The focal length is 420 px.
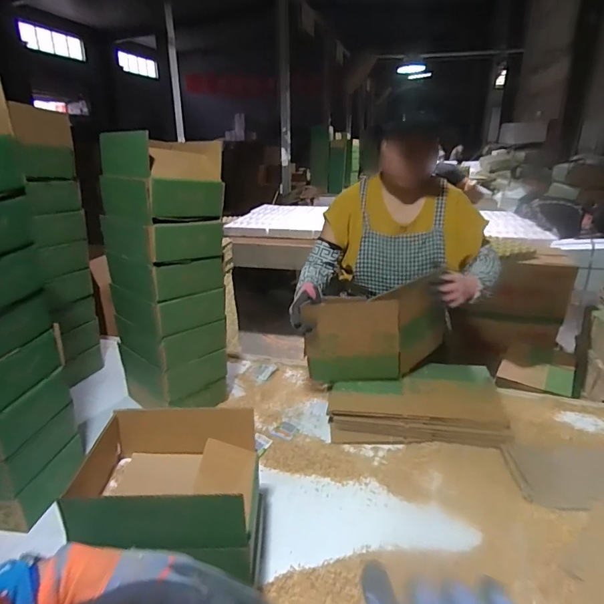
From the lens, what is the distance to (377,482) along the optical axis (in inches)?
36.81

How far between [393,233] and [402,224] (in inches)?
1.40

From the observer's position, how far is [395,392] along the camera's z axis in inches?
45.24

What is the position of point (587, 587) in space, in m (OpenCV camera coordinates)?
(0.415, 0.415, 0.611)

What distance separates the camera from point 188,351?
1.08 meters

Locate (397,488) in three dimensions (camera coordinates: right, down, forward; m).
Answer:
(0.208, 0.408, 0.919)

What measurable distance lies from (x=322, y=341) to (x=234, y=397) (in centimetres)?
34.4

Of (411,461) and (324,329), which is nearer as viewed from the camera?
(411,461)

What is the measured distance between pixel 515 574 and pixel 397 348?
0.55 m

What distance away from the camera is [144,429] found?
0.73m

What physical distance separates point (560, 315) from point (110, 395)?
1938 mm

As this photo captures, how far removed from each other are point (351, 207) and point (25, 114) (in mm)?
895

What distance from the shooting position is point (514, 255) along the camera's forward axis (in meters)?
2.01

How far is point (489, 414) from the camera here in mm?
1067

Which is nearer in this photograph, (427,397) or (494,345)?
(427,397)

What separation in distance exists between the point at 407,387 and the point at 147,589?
966mm

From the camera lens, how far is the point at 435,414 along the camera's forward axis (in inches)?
42.36

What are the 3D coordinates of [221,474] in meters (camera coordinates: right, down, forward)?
(-0.131, 0.281, 0.685)

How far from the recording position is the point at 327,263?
4.318 ft

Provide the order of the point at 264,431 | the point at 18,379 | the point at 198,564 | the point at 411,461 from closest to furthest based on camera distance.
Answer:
the point at 198,564, the point at 18,379, the point at 411,461, the point at 264,431

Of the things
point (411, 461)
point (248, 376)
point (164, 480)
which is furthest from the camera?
point (248, 376)

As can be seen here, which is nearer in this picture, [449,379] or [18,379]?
[18,379]

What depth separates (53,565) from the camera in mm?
284
